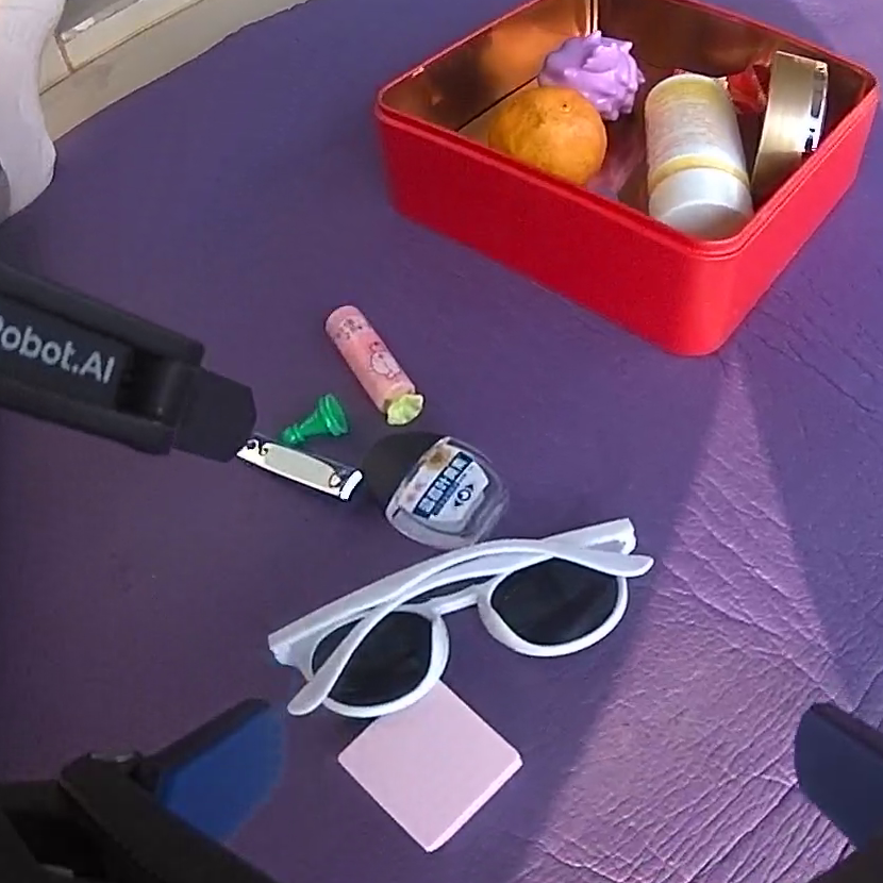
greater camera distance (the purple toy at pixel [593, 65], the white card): purple toy
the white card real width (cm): 4.3
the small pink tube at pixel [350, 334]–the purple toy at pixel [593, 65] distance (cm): 18.1
